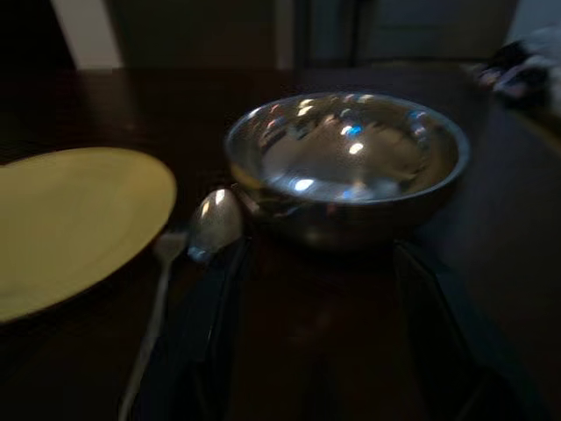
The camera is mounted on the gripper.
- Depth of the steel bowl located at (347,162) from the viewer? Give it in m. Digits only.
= 0.282
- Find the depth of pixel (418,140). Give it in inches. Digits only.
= 10.4
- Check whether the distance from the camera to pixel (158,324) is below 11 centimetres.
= Nope.
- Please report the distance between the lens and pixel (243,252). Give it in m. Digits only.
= 0.099
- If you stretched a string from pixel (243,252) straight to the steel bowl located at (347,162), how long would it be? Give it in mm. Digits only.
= 200
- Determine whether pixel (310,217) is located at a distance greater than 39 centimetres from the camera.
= Nope.
